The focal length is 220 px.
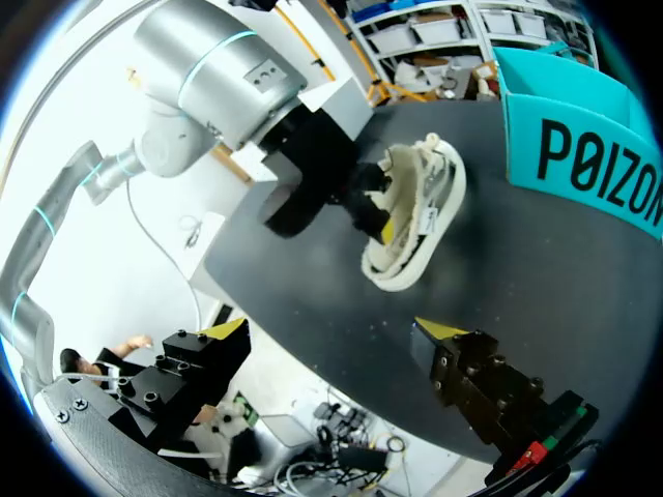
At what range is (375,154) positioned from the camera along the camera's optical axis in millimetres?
458

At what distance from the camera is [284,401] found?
1.02 m

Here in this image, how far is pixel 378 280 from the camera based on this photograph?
0.837ft

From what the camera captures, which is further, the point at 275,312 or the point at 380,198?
the point at 275,312

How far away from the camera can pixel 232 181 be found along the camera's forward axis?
1446 millimetres

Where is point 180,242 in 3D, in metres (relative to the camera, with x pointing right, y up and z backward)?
(-1.060, 0.014, -1.291)

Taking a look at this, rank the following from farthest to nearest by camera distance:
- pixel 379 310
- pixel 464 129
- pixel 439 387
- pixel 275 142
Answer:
1. pixel 464 129
2. pixel 379 310
3. pixel 275 142
4. pixel 439 387

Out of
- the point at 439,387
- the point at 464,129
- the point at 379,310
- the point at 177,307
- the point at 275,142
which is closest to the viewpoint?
the point at 439,387

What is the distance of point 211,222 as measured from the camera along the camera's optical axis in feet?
4.04

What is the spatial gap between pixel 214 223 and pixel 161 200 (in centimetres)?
46.7

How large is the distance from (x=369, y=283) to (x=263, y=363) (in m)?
1.28

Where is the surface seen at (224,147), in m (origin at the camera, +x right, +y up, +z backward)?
(-0.701, 0.642, -1.222)

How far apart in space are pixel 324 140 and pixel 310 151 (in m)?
0.02

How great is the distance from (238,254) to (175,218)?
1075 millimetres

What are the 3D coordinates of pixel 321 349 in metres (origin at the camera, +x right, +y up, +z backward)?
(-0.013, -0.151, -0.291)

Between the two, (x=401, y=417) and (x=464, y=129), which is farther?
(x=464, y=129)

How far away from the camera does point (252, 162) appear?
61.3 centimetres

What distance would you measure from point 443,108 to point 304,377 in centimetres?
131.9

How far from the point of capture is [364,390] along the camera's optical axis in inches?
8.96

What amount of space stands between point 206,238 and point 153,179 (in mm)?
584

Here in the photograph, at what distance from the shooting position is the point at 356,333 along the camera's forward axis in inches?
10.89

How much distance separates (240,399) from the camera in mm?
1177

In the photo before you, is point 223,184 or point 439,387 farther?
point 223,184
